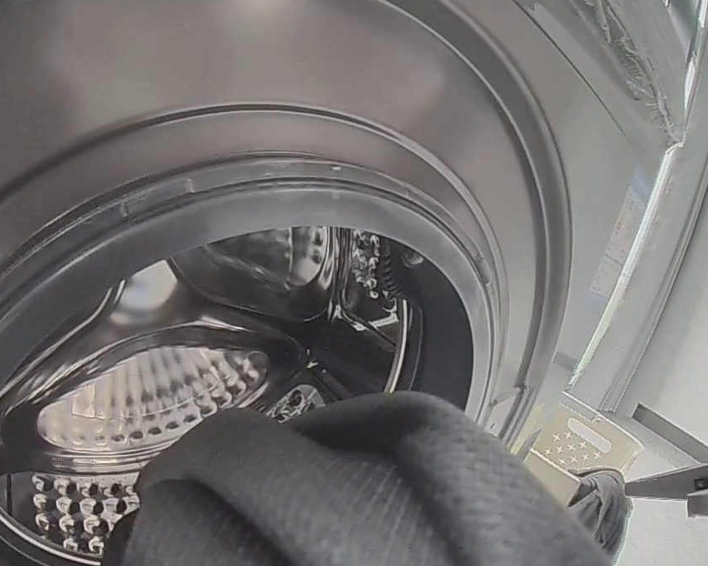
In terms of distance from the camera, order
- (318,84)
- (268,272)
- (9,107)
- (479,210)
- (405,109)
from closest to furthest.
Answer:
(9,107)
(318,84)
(405,109)
(479,210)
(268,272)

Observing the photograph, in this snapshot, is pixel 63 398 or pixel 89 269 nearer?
pixel 89 269

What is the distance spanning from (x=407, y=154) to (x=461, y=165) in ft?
0.108

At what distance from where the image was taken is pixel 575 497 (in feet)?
1.842

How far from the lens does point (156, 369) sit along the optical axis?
448 mm

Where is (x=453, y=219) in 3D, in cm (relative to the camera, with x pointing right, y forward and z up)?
(4.6, 20.2, 3.0)

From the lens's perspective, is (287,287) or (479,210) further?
(287,287)

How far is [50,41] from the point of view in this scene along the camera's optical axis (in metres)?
0.086

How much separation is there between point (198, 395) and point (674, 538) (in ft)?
5.001

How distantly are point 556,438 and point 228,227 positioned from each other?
3.318 ft

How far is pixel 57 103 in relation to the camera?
93 mm

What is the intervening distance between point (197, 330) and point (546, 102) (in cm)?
40.0

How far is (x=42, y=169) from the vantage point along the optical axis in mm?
97

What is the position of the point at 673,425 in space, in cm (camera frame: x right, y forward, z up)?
(164.8, 189.8, -68.1)

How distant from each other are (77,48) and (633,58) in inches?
11.19

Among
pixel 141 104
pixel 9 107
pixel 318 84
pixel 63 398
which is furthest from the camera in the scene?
pixel 63 398

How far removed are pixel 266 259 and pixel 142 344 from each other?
0.169m

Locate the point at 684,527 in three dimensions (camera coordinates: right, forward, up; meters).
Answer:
(1.167, 1.174, -0.802)

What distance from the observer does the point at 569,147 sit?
0.227 meters

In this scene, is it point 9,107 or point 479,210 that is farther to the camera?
point 479,210

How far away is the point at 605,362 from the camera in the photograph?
6.234 feet

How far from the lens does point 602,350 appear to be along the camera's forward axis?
1.895 metres

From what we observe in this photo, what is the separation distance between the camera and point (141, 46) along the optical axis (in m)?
0.100
